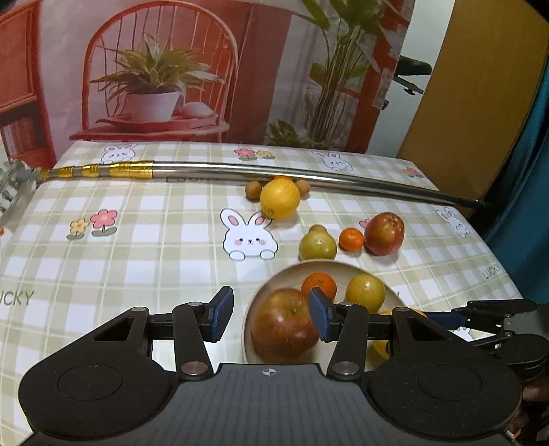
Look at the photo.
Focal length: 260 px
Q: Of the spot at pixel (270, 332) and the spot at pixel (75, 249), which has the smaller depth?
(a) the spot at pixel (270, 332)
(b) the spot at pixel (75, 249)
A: a
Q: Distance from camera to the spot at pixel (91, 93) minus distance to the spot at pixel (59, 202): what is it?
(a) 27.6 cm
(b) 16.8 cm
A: b
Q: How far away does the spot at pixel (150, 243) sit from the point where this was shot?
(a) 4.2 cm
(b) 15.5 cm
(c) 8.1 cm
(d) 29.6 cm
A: d
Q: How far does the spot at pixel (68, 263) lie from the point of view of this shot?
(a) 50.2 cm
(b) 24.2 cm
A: b
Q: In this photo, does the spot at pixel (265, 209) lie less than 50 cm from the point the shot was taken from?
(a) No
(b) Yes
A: b
